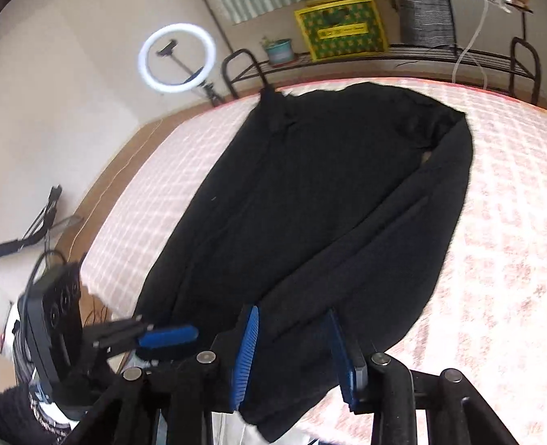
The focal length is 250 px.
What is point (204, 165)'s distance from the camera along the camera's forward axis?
0.486 m

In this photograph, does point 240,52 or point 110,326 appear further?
point 240,52

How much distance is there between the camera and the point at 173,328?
0.677ft

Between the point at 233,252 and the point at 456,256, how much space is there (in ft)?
0.784

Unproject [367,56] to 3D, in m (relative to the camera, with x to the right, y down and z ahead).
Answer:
(0.379, -0.717, 0.822)

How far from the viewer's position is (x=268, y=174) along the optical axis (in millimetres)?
333

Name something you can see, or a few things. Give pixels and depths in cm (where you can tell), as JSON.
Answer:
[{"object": "bed", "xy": [530, 272]}, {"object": "metal rack", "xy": [409, 51], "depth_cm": 77.4}]

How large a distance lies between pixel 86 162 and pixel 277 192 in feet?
9.501

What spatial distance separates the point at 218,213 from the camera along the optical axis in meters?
0.324

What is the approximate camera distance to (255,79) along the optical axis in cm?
159.6

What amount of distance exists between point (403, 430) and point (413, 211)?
8.83 inches

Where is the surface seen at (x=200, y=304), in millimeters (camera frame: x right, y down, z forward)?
(-81, 88, 252)

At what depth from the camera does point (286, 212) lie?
0.915 ft

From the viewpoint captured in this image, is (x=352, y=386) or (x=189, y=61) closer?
(x=352, y=386)

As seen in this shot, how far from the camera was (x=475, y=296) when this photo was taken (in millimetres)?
162

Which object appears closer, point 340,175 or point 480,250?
point 480,250

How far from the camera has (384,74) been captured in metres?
1.080

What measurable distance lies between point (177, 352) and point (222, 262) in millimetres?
111
